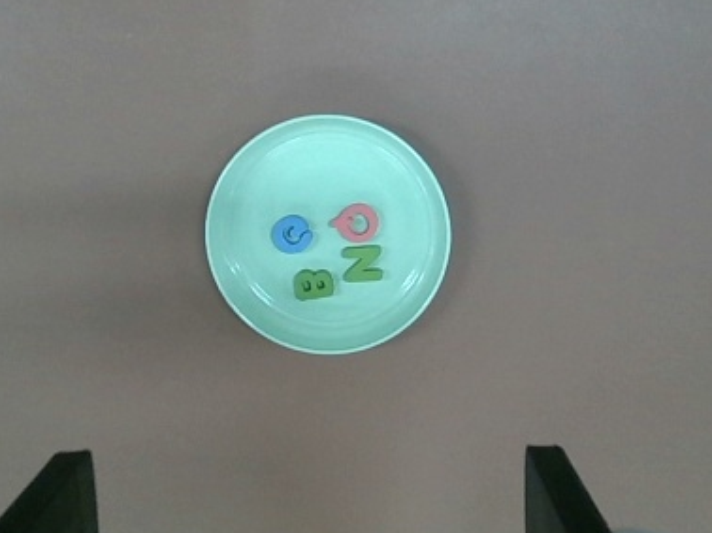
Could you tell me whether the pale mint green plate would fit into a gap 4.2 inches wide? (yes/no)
No.

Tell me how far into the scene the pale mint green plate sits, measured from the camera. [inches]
About 24.2 inches.

